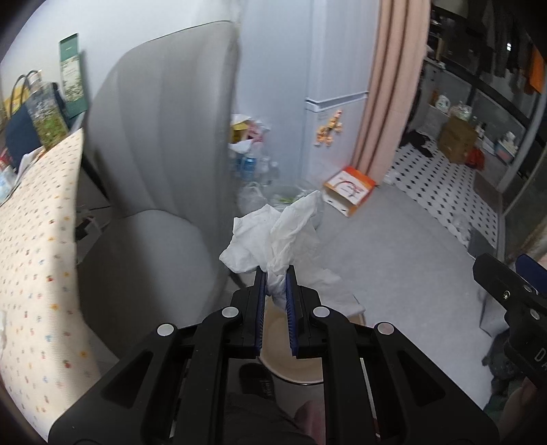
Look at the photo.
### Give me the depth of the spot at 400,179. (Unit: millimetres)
1323 mm.

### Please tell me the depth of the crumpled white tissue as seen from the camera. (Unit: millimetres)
127 mm.

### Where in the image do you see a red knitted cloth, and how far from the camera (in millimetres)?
This photo doesn't show any red knitted cloth.

